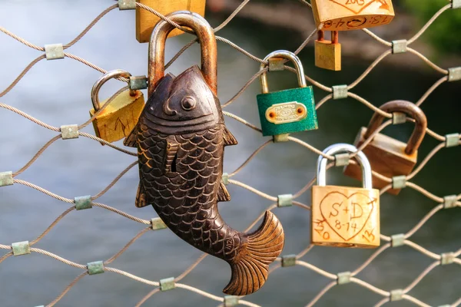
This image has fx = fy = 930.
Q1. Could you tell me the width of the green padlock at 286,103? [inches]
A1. Somewhere near 1.4 in.

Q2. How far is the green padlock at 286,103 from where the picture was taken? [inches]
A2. The depth is 22.3 in.

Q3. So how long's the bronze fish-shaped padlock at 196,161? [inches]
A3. It comes to about 5.9 in.

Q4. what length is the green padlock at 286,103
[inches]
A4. 2.2 in.

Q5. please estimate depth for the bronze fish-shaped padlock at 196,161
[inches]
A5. Depth: 19.3 in.

